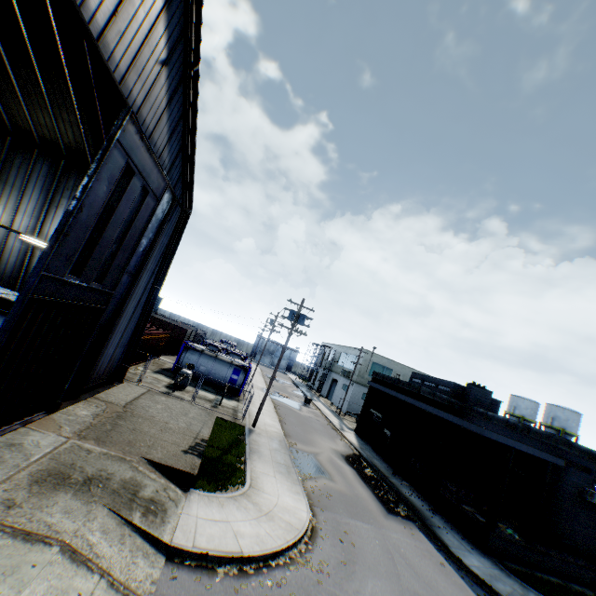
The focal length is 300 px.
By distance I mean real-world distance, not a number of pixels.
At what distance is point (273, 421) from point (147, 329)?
46.9 feet

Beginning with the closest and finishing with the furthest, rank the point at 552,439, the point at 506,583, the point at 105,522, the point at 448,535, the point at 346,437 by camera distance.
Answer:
the point at 105,522
the point at 506,583
the point at 448,535
the point at 552,439
the point at 346,437

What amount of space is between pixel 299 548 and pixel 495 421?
61.0 ft

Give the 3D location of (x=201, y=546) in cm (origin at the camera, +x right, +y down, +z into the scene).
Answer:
(-277, 712, 855)

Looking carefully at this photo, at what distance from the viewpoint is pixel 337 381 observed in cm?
5225

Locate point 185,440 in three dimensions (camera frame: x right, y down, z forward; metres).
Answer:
(-5.16, 6.53, 13.71)

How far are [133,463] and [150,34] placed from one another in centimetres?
1364

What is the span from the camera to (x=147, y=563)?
7422mm

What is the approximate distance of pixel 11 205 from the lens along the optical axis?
16.5 meters

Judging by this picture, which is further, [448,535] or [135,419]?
[448,535]

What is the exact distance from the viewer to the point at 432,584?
37.5 ft

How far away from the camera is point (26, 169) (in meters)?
16.4

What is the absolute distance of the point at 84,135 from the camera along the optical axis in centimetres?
1517

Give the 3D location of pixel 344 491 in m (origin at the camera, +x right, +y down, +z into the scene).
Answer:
(2.61, 10.92, 16.84)

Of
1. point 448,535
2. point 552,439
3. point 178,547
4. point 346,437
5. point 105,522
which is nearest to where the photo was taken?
point 105,522

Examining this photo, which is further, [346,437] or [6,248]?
[346,437]

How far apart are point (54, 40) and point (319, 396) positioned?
52.1m

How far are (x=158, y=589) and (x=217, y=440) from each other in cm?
963

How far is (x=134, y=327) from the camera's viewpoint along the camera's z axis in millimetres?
17141

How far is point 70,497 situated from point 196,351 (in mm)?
21191

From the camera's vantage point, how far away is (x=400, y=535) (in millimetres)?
14258

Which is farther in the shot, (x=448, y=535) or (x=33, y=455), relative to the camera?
(x=448, y=535)

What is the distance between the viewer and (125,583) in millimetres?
6625
